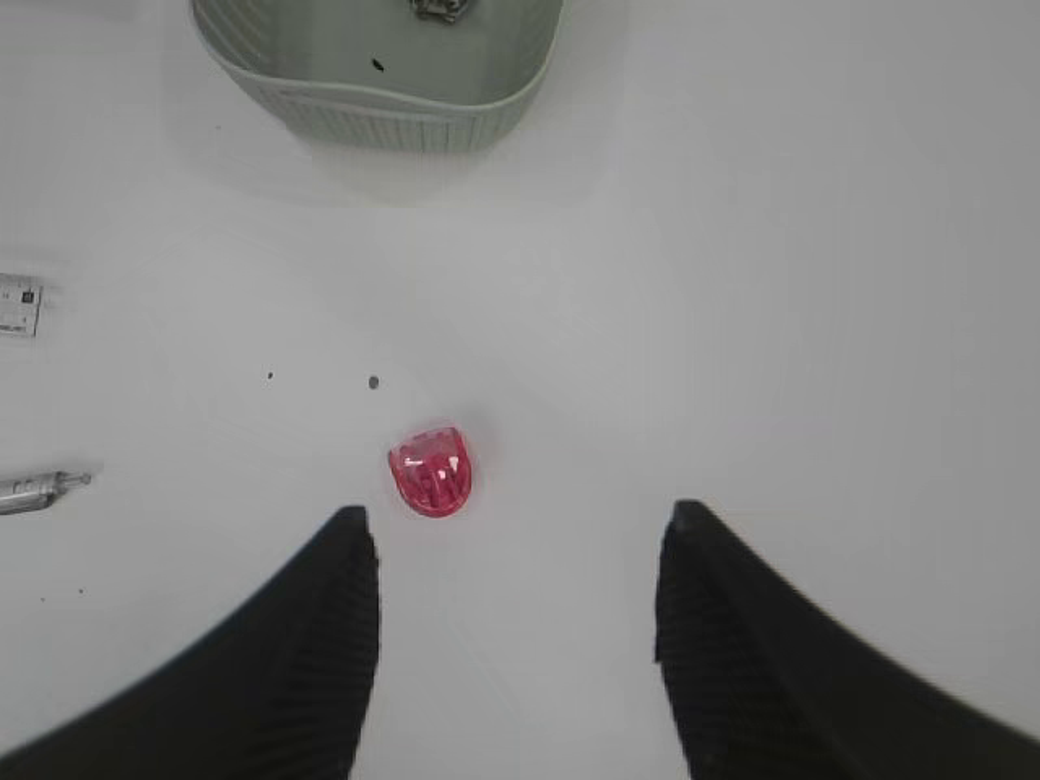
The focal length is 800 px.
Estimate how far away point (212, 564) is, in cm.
38.3
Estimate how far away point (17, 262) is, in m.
0.390
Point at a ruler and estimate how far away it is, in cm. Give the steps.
Pixel: (20, 293)
Endpoints: (21, 277), (21, 335)
Apparent size = 335 - 277 = 58 px
Real size: about 2.8 cm
Depth = focal length * real size / apparent size = 800 * 2.8 / 58 = 38.6 cm
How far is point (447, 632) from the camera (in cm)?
38.9
